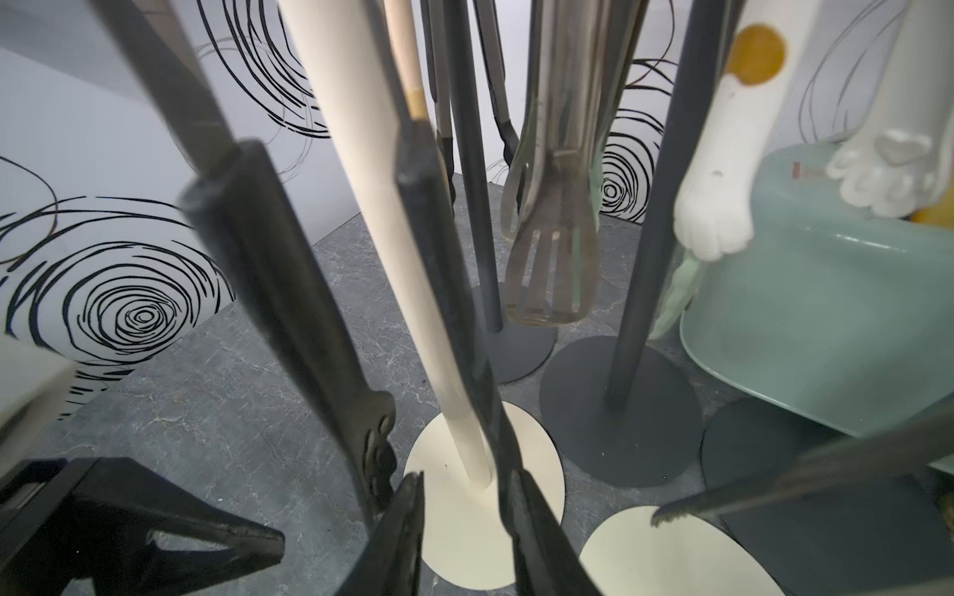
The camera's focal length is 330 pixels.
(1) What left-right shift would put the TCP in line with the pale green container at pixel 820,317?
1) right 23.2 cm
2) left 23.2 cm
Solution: 1) right 23.2 cm
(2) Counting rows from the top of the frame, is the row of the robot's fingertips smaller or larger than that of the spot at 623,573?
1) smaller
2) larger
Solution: 1) smaller
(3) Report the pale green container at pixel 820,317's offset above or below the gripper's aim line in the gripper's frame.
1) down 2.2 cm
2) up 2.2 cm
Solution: 1) down 2.2 cm
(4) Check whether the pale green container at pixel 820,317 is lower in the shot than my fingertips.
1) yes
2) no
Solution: 2) no
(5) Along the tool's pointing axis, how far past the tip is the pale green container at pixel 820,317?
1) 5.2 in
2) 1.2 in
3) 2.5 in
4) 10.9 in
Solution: 1) 5.2 in
